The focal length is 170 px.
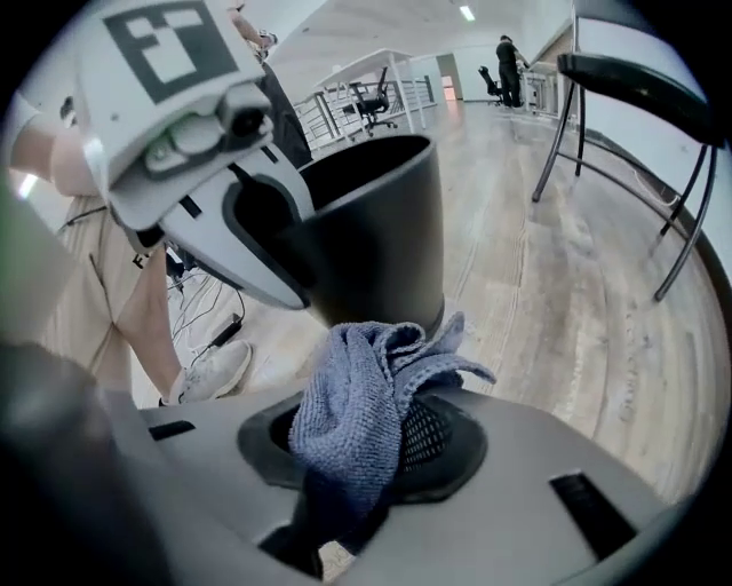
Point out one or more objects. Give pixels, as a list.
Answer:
- cloth [355, 411]

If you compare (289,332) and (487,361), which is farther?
(289,332)

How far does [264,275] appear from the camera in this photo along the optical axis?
94 mm

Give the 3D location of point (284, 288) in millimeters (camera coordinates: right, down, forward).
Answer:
(-51, -1, 104)

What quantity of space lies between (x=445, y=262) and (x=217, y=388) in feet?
2.032

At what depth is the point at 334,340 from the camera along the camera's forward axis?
0.322 ft

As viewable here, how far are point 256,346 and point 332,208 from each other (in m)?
0.444

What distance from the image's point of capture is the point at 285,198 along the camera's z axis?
0.107 m

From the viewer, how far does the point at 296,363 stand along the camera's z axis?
1.086 ft

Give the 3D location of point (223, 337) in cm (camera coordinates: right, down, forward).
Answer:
(-43.4, 14.5, 43.8)

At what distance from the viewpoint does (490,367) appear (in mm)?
214

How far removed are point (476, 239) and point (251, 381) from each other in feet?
2.072

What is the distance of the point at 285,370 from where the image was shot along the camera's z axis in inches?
12.99

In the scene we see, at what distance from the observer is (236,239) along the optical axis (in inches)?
3.11

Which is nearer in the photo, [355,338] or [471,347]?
[355,338]

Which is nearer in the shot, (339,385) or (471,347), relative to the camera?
(339,385)

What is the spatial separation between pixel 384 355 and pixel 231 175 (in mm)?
134

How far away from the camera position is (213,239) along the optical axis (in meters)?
0.070
